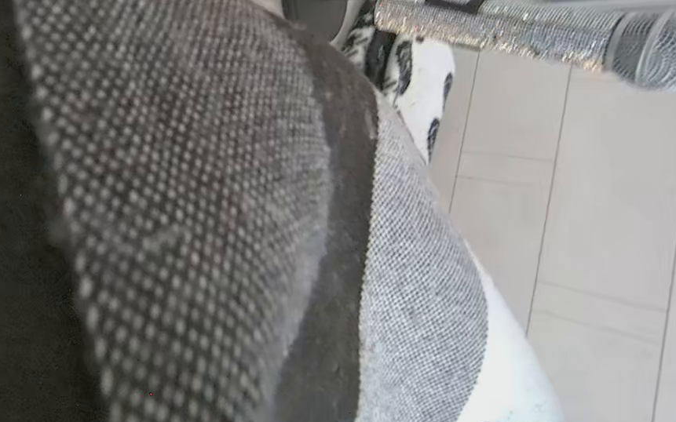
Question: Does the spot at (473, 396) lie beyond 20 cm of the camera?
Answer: yep

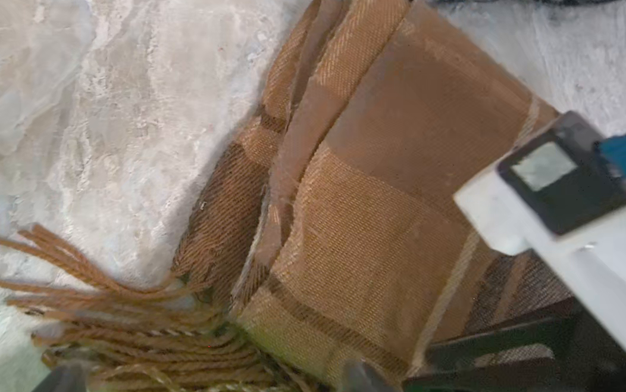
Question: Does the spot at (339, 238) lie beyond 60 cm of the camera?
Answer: nope

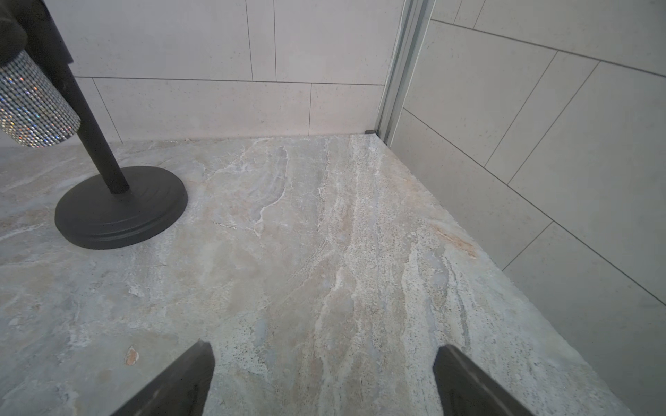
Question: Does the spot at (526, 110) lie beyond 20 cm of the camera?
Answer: yep

